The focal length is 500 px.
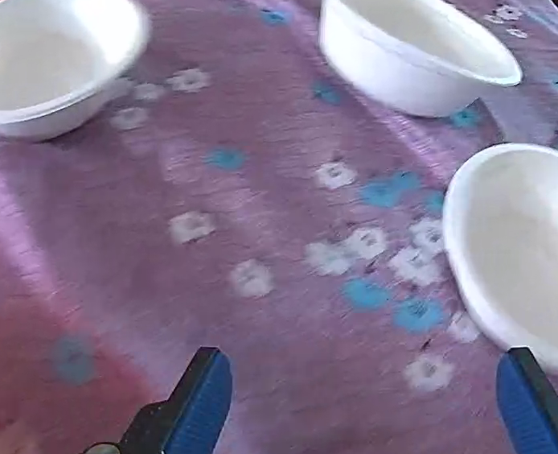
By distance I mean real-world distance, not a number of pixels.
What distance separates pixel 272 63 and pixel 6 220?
0.666 ft

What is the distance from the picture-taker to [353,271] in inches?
9.49

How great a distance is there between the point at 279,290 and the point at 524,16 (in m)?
0.42

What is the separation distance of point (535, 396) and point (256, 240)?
17.2 cm

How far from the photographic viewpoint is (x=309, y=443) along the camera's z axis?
18.8cm

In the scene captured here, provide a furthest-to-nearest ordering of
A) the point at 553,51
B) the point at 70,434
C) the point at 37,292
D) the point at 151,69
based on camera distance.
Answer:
the point at 553,51
the point at 151,69
the point at 37,292
the point at 70,434

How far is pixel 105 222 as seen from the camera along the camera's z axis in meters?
0.23

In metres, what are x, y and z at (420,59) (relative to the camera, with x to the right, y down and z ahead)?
(0.075, -0.092, 0.249)

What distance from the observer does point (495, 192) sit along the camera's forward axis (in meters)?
0.25

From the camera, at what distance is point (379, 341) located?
0.22m

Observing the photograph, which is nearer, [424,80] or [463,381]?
[463,381]

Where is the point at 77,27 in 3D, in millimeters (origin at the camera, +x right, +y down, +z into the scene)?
(-137, -128, 289)

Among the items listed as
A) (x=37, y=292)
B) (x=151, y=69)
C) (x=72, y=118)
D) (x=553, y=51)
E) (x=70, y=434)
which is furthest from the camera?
(x=553, y=51)

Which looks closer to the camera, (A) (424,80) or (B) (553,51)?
(A) (424,80)

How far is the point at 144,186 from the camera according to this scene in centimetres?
25.0

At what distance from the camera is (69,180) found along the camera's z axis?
9.30 inches

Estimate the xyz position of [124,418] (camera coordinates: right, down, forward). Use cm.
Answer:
(-6.4, 7.6, 18.2)

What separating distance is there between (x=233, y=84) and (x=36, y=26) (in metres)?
0.14

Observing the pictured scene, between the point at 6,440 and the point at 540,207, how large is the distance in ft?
0.98

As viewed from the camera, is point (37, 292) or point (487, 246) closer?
point (37, 292)

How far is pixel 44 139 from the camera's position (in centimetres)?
24.9

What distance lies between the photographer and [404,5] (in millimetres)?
342

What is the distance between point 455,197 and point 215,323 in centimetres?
12.6
